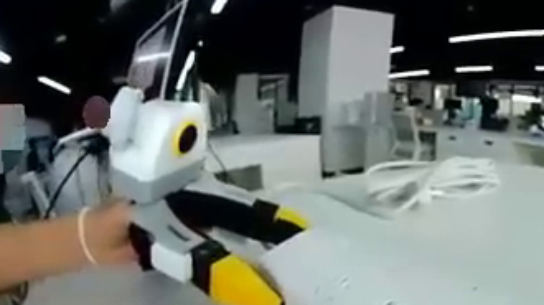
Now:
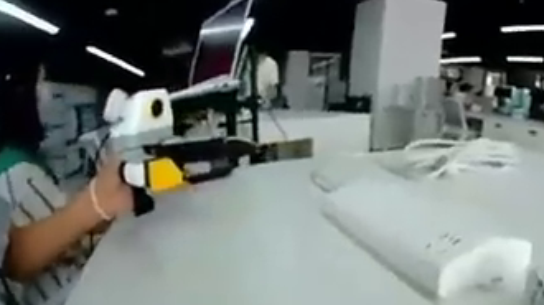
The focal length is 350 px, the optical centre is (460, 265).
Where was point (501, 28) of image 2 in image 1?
[450, 39]
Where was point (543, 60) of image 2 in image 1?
[492, 68]
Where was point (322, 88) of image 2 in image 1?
[271, 111]
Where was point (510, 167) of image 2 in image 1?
[487, 188]
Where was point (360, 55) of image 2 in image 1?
[308, 74]
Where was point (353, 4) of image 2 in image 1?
[300, 21]
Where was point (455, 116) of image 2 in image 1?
[407, 131]
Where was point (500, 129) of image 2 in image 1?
[454, 142]
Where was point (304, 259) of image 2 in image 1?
out of view
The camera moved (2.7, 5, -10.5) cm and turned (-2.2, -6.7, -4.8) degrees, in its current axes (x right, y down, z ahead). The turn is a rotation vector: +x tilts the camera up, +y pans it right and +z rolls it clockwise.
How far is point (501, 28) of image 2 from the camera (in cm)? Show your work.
Match in image 1: (450, 39)
Lens distortion: too large to triangulate
Estimated depth ≈ 452.3 cm
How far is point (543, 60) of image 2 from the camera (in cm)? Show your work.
Match in image 1: (492, 68)
Lens distortion: too large to triangulate
Estimated depth ≈ 469.5 cm
